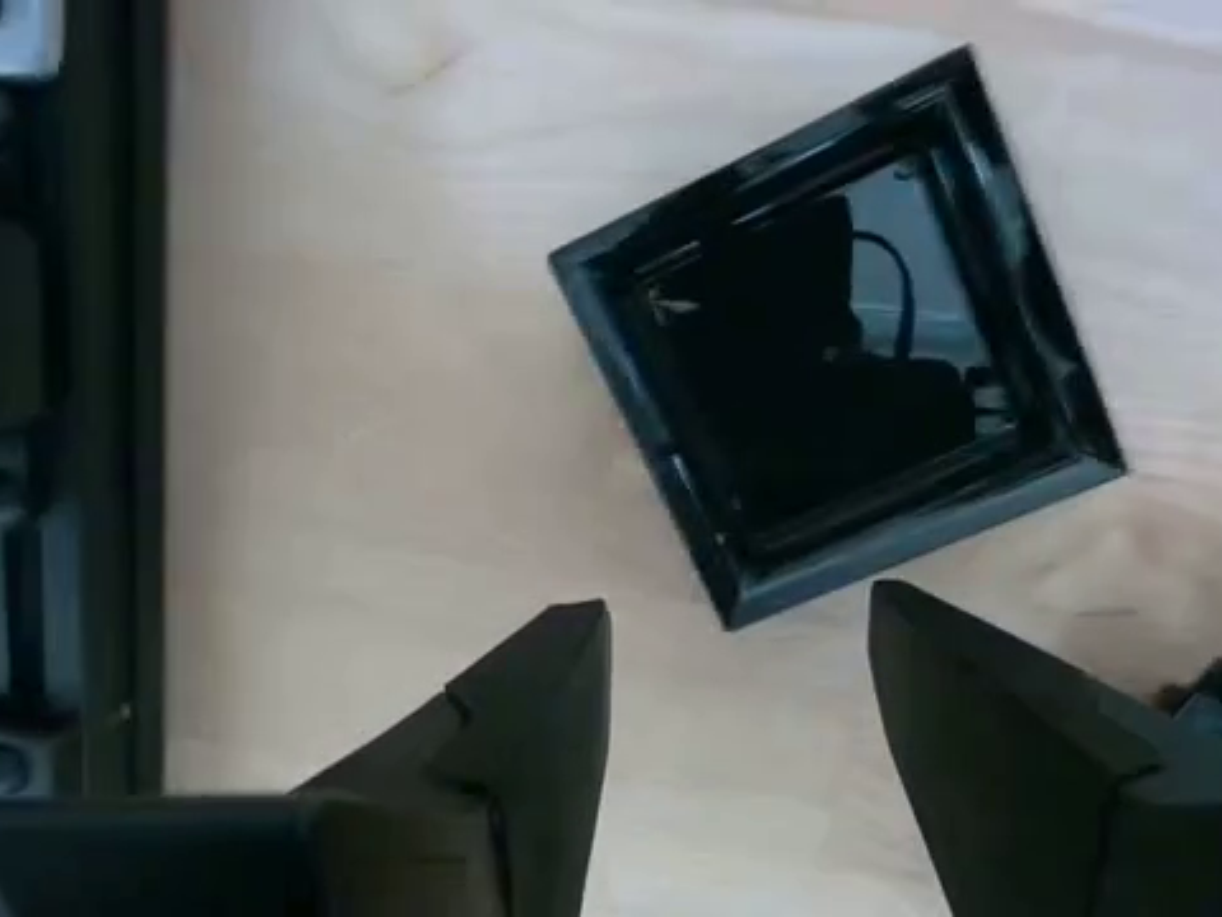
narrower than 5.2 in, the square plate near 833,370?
yes
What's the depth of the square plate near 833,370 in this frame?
Somewhere near 13.6 cm.
